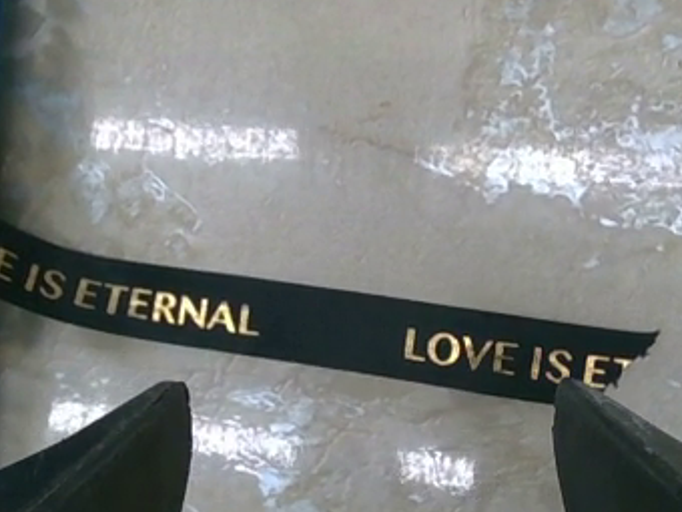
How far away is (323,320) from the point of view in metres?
0.247

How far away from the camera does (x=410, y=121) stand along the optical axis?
0.795 ft

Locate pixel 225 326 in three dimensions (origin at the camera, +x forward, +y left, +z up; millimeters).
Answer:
(254, 37, -23)

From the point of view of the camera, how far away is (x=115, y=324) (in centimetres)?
25.8

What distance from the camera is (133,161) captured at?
0.263 m

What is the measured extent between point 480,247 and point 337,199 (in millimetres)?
46

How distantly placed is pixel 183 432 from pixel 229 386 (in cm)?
11.1

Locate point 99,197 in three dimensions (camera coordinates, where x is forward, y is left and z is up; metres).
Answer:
(0.266, 0.080, 0.019)

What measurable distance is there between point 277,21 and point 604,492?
0.609ft

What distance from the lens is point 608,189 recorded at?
22.8 centimetres

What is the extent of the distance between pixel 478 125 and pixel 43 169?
14.5 cm

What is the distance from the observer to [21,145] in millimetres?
273

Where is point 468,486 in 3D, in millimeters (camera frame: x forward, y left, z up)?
(237, -39, -71)

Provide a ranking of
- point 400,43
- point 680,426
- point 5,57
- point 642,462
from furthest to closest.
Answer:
point 5,57 → point 400,43 → point 680,426 → point 642,462

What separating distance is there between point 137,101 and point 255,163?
4.6 centimetres

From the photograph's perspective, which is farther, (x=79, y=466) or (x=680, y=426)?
(x=680, y=426)

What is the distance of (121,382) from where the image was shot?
26.3cm

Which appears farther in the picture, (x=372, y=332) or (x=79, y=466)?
(x=372, y=332)

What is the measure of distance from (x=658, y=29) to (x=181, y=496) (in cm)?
18.2

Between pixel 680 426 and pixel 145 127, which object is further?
pixel 145 127

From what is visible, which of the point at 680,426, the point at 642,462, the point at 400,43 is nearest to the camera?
the point at 642,462

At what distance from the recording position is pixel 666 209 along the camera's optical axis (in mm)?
225

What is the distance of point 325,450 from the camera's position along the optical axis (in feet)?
0.811
